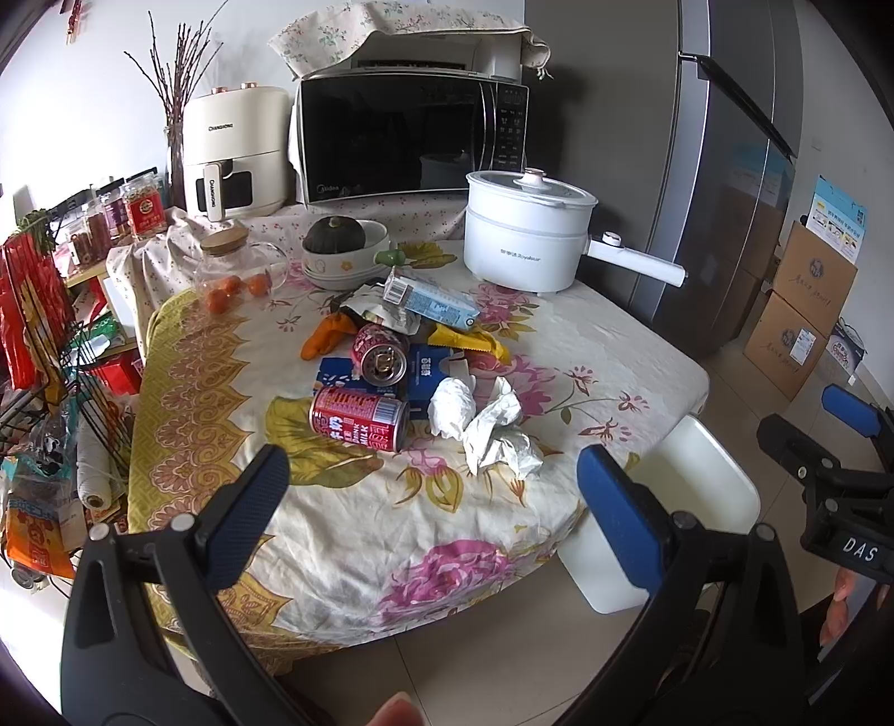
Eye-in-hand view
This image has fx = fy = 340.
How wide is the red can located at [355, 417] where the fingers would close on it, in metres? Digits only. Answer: 0.048
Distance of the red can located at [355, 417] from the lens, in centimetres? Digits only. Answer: 29.6
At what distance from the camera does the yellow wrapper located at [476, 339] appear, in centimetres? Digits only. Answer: 41.5
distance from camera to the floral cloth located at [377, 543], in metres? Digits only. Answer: 0.245
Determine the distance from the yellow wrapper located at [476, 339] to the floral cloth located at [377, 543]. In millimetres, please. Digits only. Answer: 259
